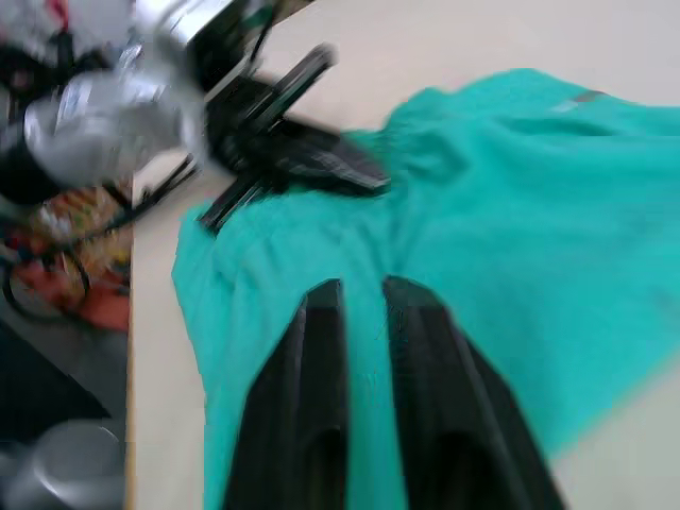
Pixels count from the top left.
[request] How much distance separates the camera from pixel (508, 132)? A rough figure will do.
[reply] It's roughly 7 inches from the lens.
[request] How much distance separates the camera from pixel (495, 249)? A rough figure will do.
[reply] It's roughly 6 inches from the lens.
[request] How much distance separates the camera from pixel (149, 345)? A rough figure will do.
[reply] It's roughly 9 inches from the lens.
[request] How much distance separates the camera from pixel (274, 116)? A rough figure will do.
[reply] It's roughly 9 inches from the lens.
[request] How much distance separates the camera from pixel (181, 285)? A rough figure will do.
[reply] It's roughly 8 inches from the lens.
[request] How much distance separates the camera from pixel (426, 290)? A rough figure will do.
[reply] It's roughly 4 inches from the lens.
